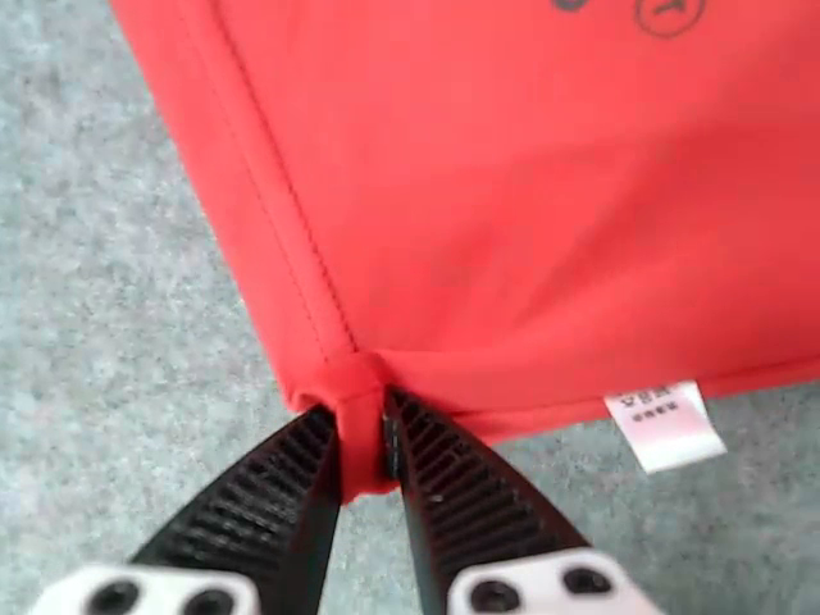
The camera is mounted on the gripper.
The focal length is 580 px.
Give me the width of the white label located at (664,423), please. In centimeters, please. Approx. 1.7 cm
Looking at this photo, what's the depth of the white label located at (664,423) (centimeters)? Approx. 12.1 cm
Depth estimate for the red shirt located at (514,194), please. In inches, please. Approx. 4.7 in
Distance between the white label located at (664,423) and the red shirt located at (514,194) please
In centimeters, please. Approx. 5.7 cm
